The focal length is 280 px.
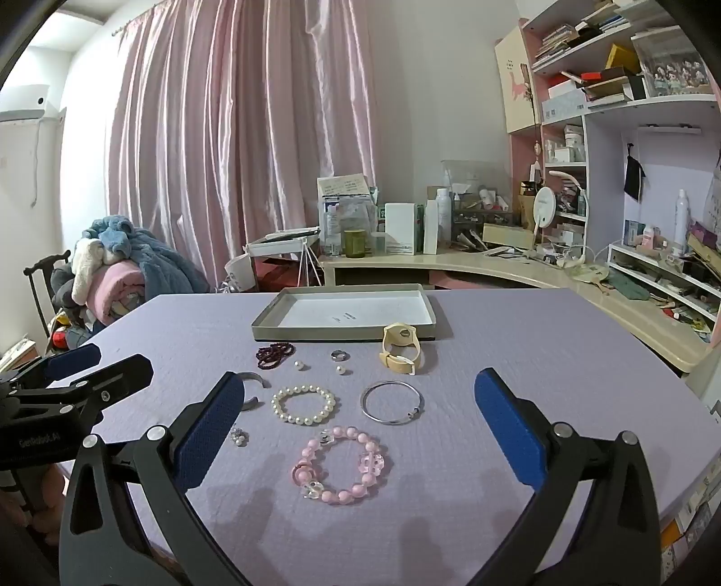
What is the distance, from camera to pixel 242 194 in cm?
114.5

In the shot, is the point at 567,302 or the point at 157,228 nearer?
the point at 567,302

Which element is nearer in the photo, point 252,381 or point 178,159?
point 252,381

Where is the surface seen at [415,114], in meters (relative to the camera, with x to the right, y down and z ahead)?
(0.260, -0.829, 1.085)

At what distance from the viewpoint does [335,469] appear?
8.26 inches

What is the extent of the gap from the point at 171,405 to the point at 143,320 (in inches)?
15.28

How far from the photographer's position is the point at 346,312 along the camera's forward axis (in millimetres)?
522

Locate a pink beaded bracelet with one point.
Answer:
(340,464)

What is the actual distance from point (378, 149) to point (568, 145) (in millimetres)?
809

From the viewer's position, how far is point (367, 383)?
0.326 metres

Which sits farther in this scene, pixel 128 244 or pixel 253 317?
pixel 128 244

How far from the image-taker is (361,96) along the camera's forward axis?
3.289 feet

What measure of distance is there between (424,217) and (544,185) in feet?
1.839

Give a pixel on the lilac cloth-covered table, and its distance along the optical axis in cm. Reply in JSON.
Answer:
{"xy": [563, 360], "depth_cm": 31.6}

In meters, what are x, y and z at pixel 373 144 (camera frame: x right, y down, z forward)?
(0.058, -0.631, 1.068)

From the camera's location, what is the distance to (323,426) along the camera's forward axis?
26.1 centimetres

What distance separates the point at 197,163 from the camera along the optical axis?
3.589ft

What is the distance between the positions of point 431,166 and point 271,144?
0.736 meters

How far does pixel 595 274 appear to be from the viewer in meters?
0.629
